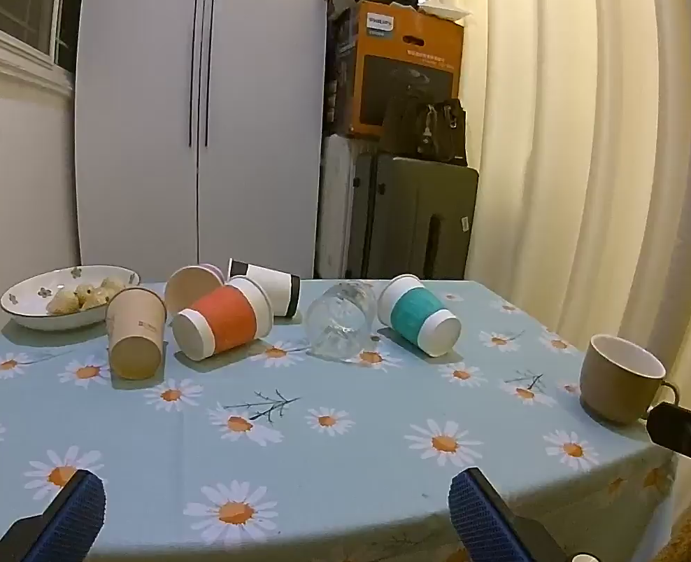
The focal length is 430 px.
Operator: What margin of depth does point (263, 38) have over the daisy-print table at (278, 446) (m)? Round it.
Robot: 1.2 meters.
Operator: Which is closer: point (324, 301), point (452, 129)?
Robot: Point (324, 301).
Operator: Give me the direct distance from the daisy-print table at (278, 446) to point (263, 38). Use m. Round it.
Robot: 1.7 meters.
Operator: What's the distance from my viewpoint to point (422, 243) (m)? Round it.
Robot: 1.5 meters.
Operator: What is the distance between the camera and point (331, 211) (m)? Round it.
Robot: 1.8 meters.
